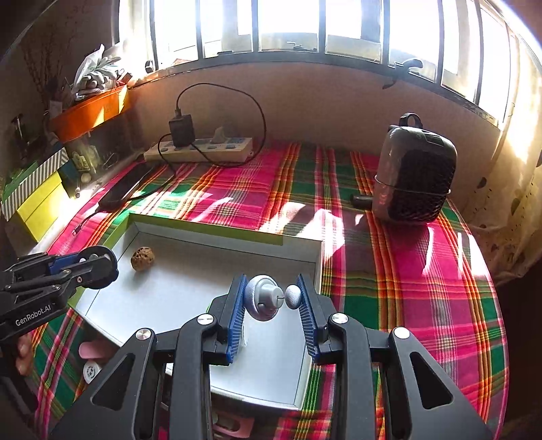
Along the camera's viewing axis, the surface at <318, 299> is 3.6in out.
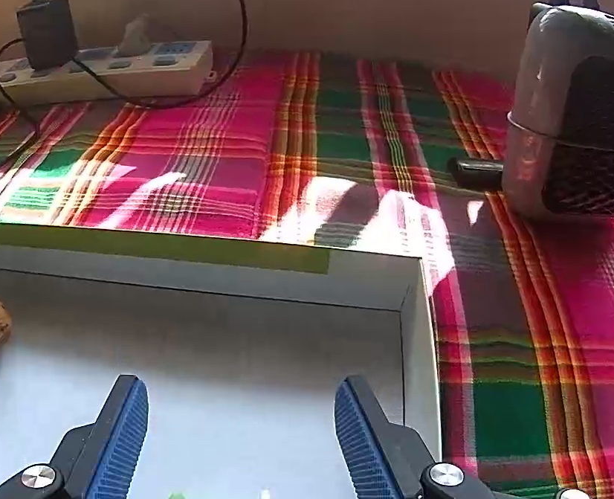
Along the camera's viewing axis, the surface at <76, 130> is 12.4in out.
